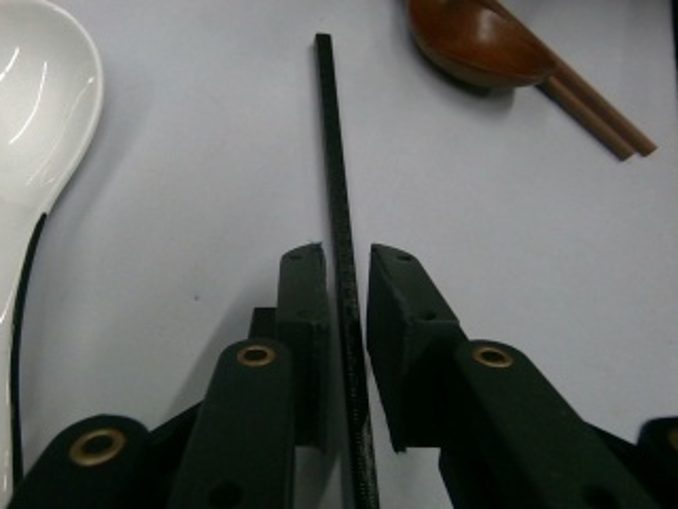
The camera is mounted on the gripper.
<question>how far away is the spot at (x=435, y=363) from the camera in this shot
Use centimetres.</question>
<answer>I'd say 7.3 centimetres.</answer>
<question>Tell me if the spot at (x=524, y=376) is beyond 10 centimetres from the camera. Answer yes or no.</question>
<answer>No.</answer>
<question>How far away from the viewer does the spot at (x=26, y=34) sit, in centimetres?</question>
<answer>The spot at (x=26, y=34) sits about 12.2 centimetres away.</answer>
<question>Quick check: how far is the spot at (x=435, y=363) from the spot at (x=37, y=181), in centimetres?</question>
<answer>Straight line: 10.3 centimetres.</answer>
